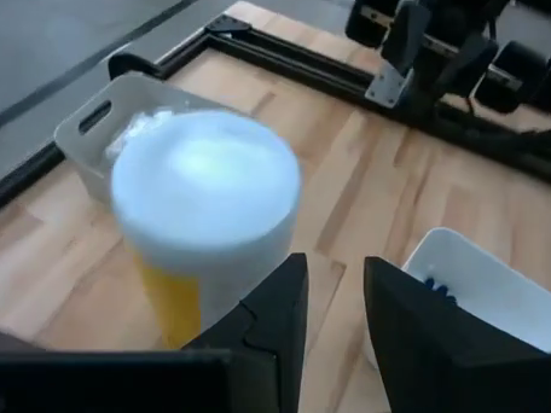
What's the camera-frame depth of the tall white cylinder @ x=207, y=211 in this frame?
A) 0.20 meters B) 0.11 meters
A)
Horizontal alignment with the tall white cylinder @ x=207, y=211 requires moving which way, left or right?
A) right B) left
B)
